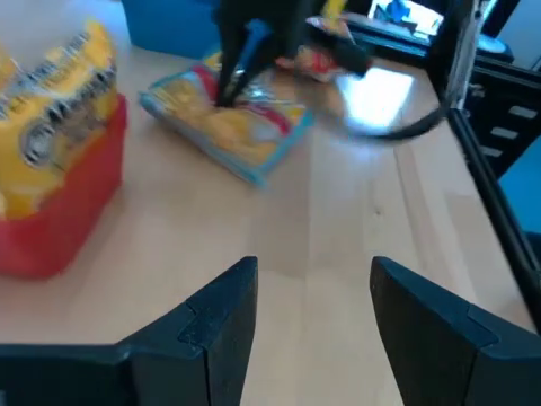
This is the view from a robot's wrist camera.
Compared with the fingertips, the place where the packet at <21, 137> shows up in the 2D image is higher.
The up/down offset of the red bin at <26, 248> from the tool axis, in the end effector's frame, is 30 millimeters down.
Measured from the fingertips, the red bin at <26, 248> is 164 millimeters away.
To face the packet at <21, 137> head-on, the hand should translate 131 millimeters to the left and 28 millimeters up.
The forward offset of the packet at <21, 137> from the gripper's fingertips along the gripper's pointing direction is 74 millimeters.
